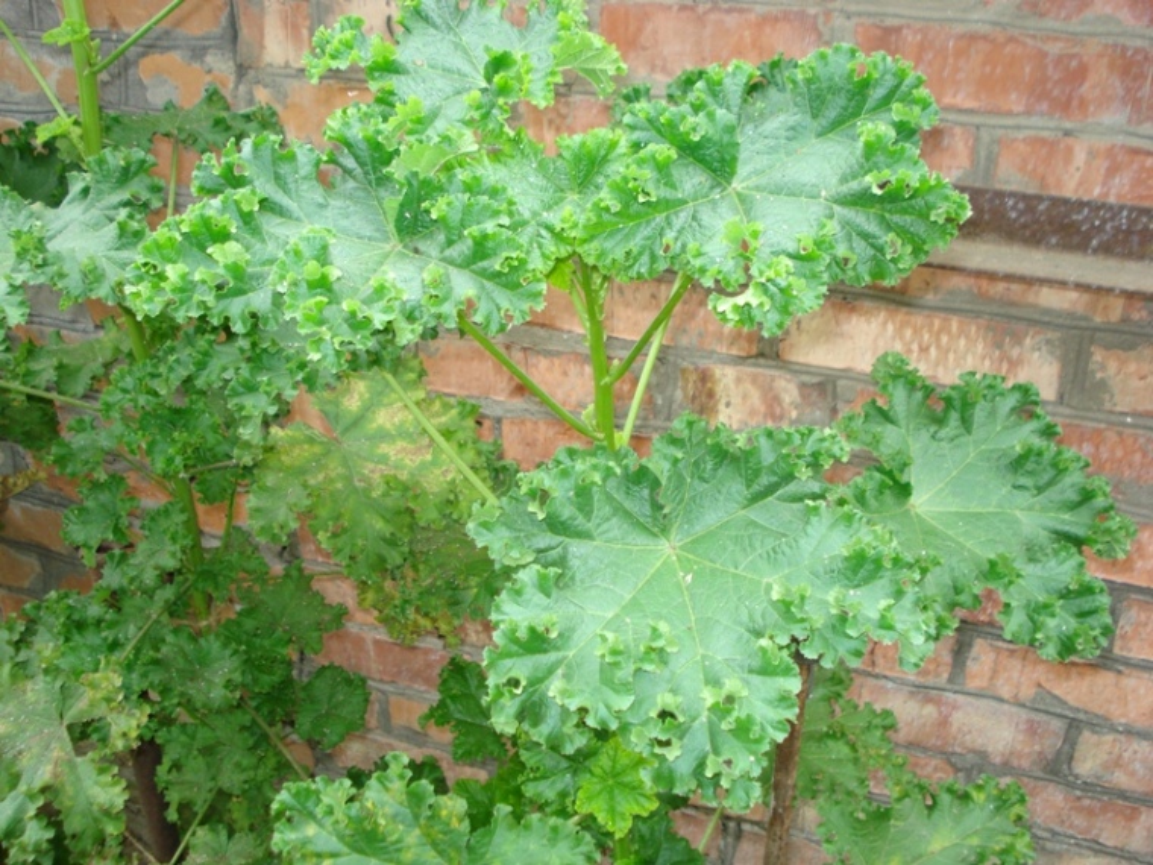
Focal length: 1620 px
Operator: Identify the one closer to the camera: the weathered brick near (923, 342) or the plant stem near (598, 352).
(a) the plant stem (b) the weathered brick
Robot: a
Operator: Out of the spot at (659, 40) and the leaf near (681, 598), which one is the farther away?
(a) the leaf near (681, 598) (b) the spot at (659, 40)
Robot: b
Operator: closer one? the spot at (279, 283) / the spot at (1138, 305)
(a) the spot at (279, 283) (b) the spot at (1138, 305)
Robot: a
